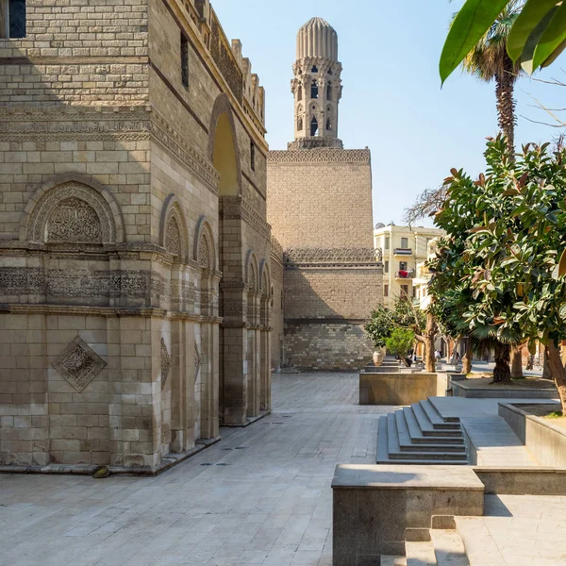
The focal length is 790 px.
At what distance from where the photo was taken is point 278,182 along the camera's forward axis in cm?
4625

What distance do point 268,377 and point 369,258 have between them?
981 inches

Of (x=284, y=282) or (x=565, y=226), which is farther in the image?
(x=284, y=282)

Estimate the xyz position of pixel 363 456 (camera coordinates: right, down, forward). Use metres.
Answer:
(1.34, 2.87, 13.16)

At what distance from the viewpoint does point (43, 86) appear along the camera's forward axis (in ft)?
36.8

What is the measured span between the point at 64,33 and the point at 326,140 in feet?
138

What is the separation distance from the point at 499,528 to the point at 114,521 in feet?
14.4

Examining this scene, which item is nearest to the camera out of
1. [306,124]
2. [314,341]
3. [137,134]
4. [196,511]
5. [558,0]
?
[558,0]

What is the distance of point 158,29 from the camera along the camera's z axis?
11.8 m

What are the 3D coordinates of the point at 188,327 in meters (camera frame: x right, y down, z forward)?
(-1.59, 0.75, 13.30)

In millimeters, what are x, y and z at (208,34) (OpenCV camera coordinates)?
(-1450, -4806, 15336)

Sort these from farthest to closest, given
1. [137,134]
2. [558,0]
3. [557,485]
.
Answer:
[137,134]
[557,485]
[558,0]

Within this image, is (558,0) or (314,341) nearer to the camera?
(558,0)

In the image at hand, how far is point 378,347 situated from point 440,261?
81.4 feet

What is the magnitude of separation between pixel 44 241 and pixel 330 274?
112 feet

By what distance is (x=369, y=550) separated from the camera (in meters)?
6.41

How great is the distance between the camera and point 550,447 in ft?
30.8

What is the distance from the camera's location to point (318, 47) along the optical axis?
5300 centimetres

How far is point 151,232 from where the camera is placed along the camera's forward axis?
36.8 feet

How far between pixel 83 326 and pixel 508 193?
248 inches

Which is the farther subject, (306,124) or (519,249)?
(306,124)

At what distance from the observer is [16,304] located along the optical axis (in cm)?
1106

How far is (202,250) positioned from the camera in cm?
1470
